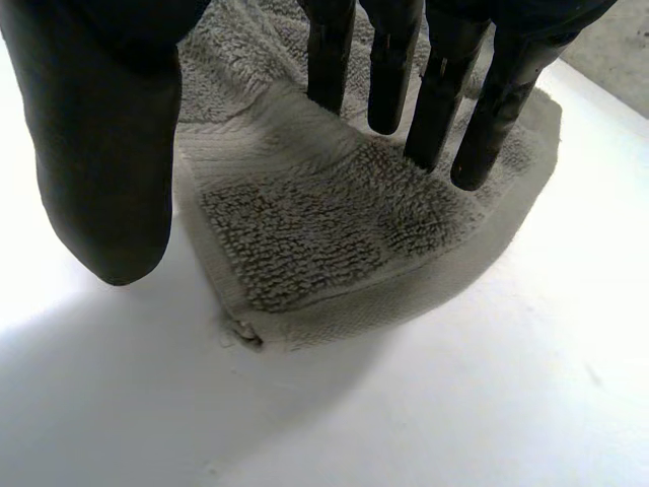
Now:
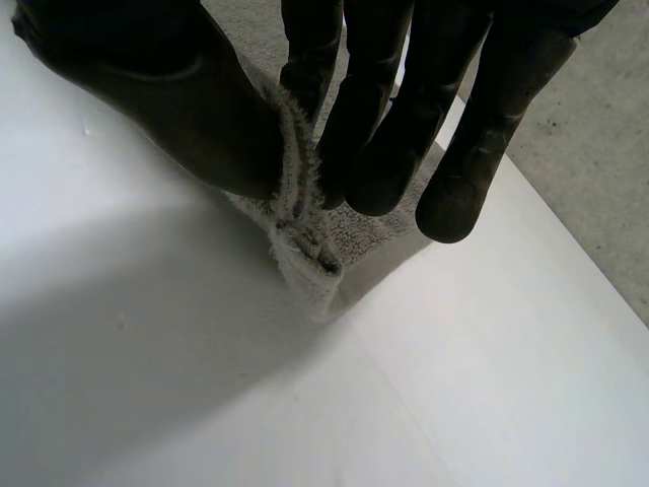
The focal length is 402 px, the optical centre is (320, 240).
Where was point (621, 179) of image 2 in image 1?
out of view
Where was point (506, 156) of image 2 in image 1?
[594, 84]
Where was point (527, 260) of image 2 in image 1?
out of view
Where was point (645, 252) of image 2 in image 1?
out of view
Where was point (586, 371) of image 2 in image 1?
out of view
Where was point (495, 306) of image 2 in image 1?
out of view
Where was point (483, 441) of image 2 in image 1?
out of view
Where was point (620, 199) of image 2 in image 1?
out of view
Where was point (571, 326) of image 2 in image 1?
out of view
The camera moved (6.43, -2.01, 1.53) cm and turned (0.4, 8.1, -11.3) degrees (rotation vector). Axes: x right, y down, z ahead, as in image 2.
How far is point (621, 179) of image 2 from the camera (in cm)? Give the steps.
In image 1: out of view, so can't triangulate
Depth ≈ 56.1 cm
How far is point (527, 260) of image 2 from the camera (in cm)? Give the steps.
In image 1: out of view, so can't triangulate
Depth ≈ 40.8 cm
